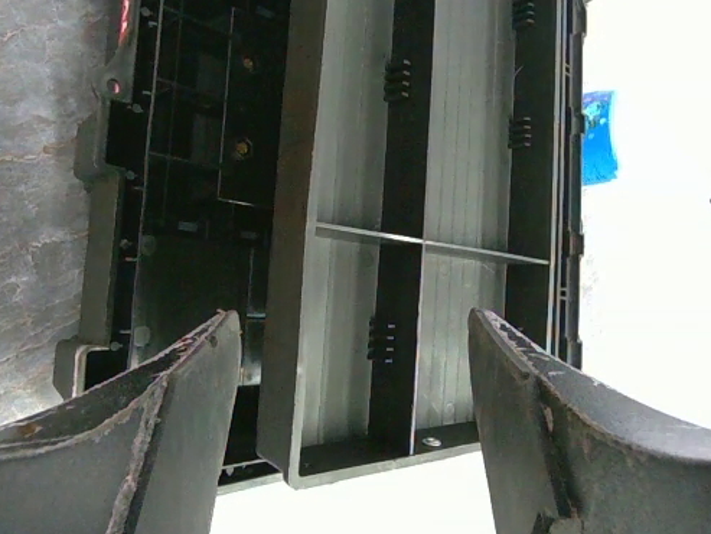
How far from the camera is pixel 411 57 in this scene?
9.29 inches

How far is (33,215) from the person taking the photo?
11.90 inches

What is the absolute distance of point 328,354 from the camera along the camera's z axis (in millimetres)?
220

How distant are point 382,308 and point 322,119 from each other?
0.083 meters

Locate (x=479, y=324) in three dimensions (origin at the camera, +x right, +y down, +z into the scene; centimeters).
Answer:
(2.9, 1.3, 13.4)

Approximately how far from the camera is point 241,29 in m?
0.368

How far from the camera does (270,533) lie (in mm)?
411

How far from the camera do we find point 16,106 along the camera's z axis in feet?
0.973

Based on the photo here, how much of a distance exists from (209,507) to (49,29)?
0.295 m

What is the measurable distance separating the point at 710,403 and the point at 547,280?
2.371ft

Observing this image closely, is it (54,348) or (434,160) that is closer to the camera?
(434,160)

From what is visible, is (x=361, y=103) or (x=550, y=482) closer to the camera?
(x=550, y=482)

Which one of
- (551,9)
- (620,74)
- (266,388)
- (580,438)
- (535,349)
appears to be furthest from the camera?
(620,74)

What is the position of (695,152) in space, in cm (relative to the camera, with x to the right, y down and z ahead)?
(49.3, -16.6, 80.3)

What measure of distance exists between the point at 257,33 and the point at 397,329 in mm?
248

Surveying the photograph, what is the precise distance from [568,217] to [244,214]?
31.9cm

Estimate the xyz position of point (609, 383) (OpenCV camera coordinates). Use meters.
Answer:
(0.386, 0.177, 0.858)

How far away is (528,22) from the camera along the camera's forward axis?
0.994ft

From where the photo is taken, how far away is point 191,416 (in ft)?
0.347

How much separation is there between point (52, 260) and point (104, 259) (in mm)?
99

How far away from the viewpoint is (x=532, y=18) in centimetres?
30.4

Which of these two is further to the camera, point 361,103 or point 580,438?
point 361,103

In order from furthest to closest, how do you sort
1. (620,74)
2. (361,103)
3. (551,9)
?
(620,74) > (551,9) > (361,103)
